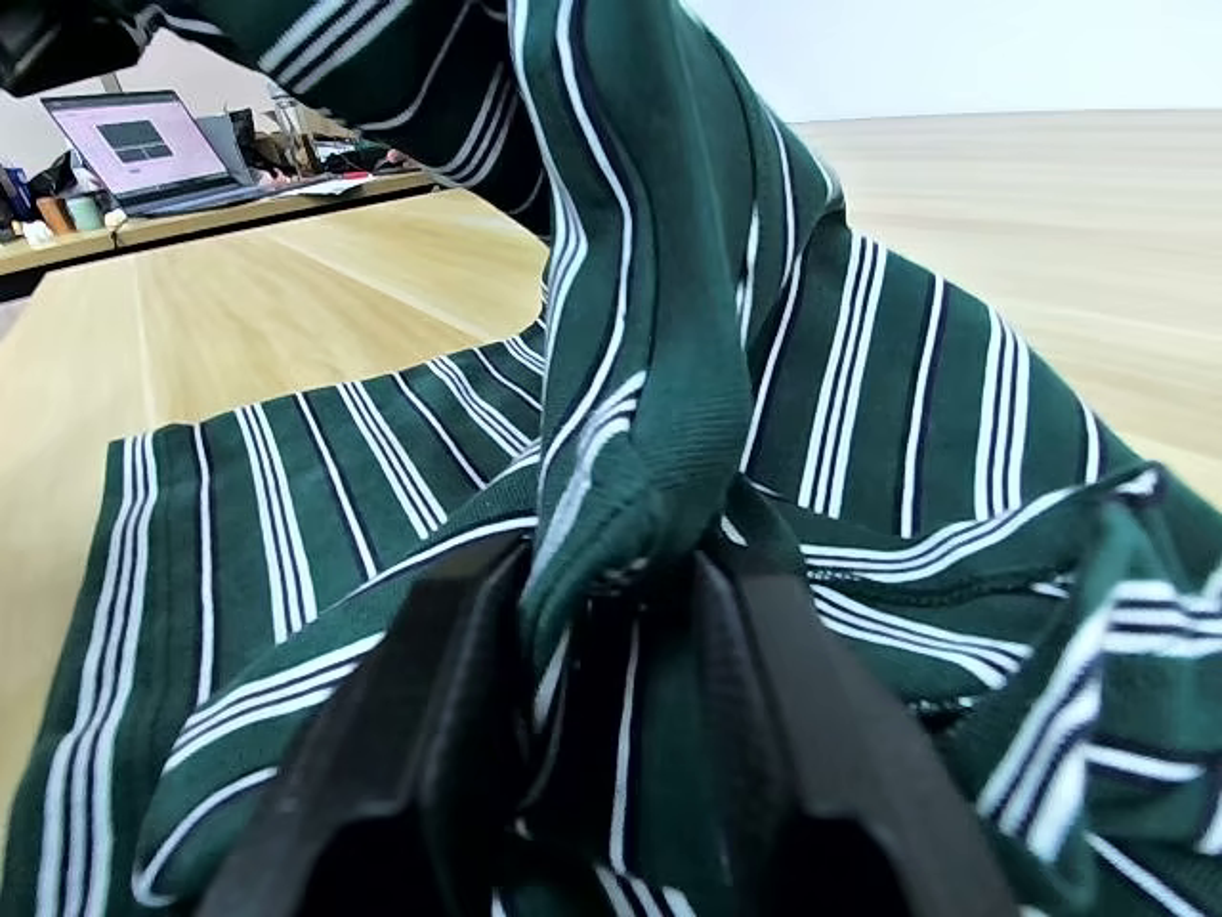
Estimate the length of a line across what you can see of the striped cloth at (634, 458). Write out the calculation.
Actual size ~ 33.5 cm
Endpoints: (109, 458), (1138, 458)
Apparent size = 1138 - 109 = 1029 px
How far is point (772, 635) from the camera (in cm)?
6.7
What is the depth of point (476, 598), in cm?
7.4
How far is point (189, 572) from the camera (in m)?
0.165
